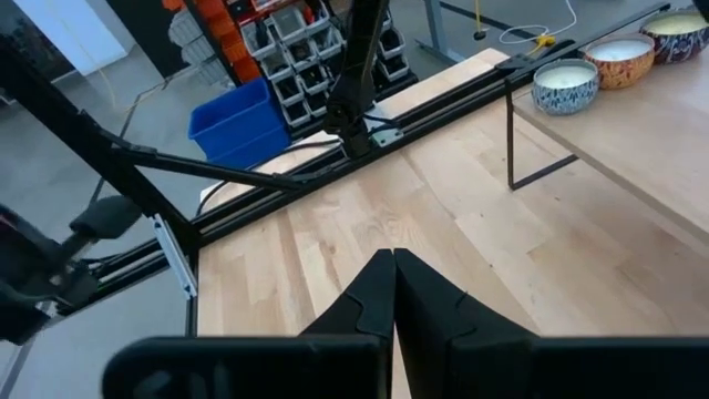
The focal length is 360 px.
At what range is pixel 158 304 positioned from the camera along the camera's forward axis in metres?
1.822

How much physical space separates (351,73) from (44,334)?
7.843 feet

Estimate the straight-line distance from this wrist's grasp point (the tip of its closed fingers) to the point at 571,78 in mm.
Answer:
363

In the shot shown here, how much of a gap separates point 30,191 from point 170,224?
12.964 feet

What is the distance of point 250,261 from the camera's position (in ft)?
1.982

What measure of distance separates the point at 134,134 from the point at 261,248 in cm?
351.0

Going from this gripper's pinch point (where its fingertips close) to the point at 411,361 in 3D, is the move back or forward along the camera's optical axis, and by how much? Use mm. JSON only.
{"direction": "back", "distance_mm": 27}

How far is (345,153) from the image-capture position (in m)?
0.689

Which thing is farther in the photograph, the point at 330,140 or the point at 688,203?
the point at 330,140

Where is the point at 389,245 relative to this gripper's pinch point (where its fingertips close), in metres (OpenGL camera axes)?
(0.039, -0.045, -0.421)

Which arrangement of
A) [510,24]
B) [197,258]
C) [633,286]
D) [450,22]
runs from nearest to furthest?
[633,286] < [197,258] < [510,24] < [450,22]

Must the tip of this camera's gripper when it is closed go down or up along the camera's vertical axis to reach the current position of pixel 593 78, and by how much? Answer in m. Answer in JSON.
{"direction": "up", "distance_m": 0.144}

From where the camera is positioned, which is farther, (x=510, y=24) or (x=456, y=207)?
(x=510, y=24)

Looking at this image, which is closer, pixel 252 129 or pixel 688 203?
pixel 688 203

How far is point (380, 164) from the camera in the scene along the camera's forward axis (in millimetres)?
666

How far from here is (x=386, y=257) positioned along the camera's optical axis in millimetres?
96

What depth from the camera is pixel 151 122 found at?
350.8cm

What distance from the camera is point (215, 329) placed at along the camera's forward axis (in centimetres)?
52.9

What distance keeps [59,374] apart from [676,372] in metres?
2.378

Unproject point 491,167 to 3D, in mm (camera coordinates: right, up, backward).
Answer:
(216, 55, -569)

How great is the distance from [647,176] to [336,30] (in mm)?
2039

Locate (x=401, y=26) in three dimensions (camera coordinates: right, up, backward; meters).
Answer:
(0.415, 1.598, -3.233)

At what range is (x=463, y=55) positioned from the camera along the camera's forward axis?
249.6 centimetres

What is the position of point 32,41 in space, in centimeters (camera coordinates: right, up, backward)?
(-387.4, 192.7, -425.8)

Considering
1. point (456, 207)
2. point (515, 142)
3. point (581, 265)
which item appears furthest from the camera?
point (515, 142)

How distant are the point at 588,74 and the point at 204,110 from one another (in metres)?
2.395

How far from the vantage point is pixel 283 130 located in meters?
2.258
